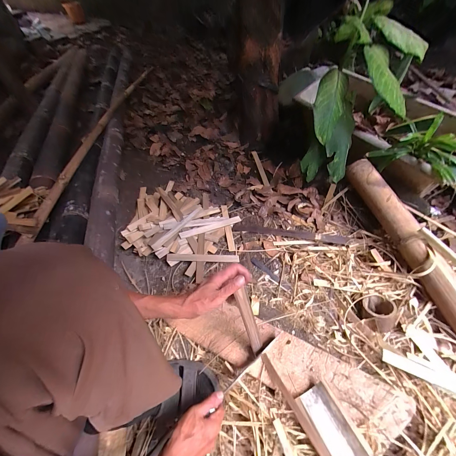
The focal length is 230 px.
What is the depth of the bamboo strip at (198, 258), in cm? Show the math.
Opposite edges: (166, 256), (239, 259)
Physical size ≈ 23.2 cm
Apparent size = √((239 - 166)² + (259 - 256)²) = 73 px
Distance = focal length · physical size / apparent size = 230 · 23.2 / 73 = 73.1 cm
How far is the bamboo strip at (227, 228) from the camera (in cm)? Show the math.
Opposite edges: (222, 205), (232, 253)
Physical size ≈ 17.4 cm
Apparent size = √((232 - 222)² + (253 - 205)²) = 49 px
Distance = focal length · physical size / apparent size = 230 · 17.4 / 49 = 81.7 cm
